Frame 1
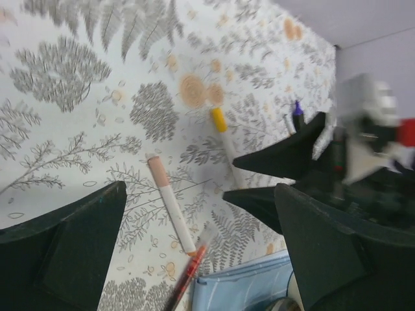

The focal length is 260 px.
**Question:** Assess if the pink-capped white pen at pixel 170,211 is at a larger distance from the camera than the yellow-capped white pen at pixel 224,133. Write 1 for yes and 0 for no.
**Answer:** 0

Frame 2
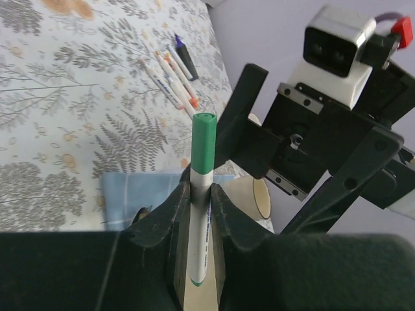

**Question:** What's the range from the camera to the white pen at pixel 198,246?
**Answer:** approx. 16.1 cm

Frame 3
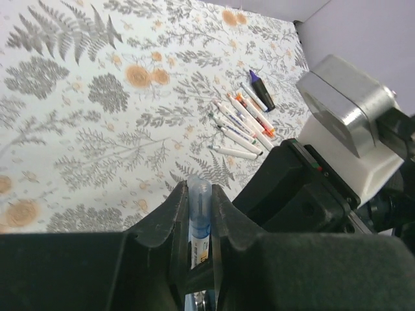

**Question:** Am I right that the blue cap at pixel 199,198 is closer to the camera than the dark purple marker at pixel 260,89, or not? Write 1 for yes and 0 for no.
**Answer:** 1

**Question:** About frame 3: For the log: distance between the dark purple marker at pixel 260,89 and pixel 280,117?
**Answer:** approx. 8.4 cm

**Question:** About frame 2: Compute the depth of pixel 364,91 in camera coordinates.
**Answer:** approx. 24.0 cm

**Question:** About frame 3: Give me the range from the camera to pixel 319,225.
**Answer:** approx. 13.9 cm

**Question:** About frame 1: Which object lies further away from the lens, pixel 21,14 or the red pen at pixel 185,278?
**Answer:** the red pen at pixel 185,278

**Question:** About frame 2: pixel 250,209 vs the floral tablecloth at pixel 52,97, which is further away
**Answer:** pixel 250,209

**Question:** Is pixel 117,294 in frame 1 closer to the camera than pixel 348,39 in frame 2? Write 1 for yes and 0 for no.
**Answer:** 0

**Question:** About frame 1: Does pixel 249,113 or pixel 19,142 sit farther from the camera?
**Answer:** pixel 249,113

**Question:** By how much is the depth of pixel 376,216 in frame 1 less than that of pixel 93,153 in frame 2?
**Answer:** 7.2 cm

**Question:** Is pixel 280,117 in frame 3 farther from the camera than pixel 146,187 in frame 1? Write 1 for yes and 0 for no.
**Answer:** 1

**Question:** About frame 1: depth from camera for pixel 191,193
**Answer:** approx. 30.0 cm

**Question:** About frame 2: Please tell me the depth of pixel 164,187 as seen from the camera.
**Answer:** approx. 37.1 cm

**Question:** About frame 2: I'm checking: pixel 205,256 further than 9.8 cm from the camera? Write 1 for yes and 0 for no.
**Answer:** 1

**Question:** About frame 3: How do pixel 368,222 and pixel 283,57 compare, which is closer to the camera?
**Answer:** pixel 368,222

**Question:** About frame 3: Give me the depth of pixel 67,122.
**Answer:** approx. 33.7 cm

